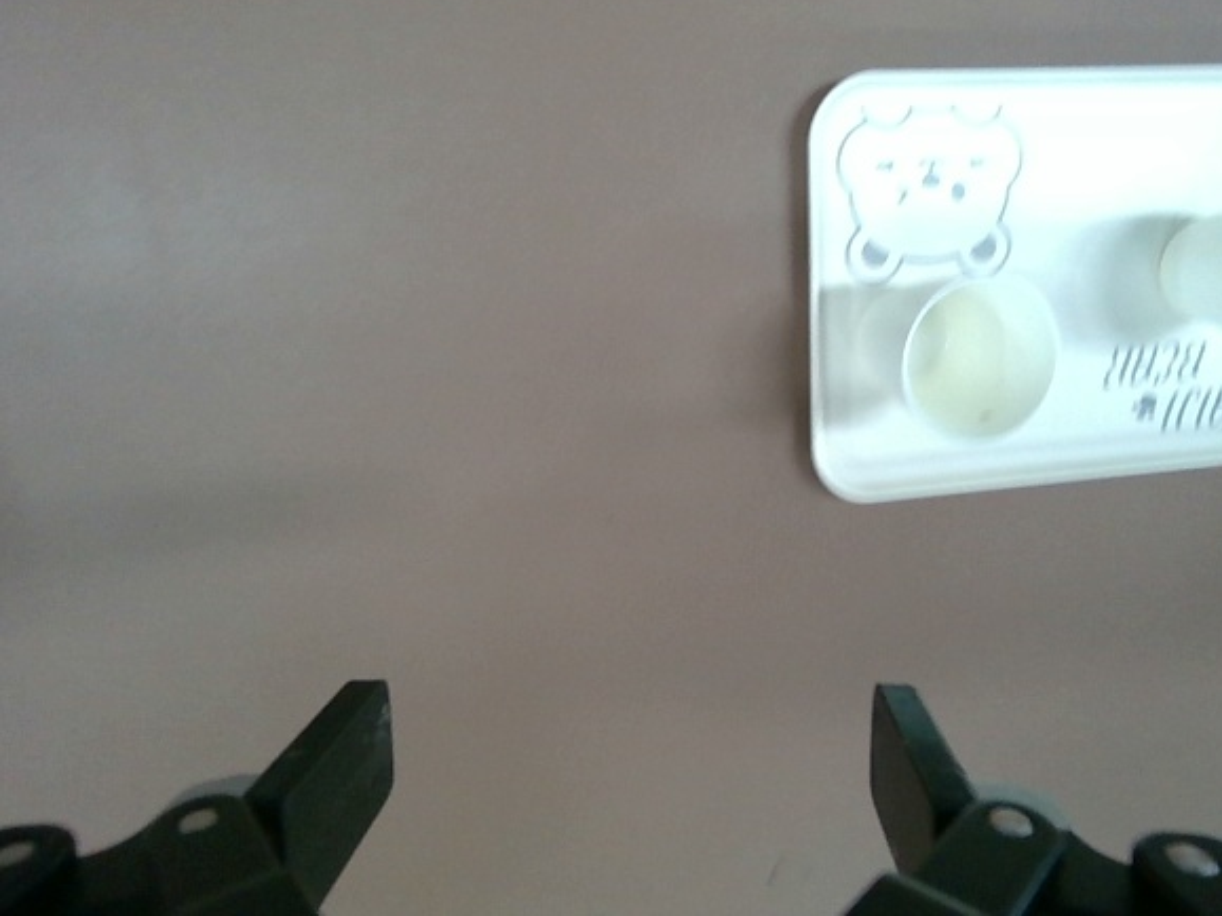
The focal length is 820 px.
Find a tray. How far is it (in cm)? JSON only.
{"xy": [1058, 178], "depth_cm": 43.9}
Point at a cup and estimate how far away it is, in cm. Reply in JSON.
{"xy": [967, 357], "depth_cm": 43.6}
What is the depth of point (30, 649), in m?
0.400
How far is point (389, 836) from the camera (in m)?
0.452
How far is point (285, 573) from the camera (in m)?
0.413
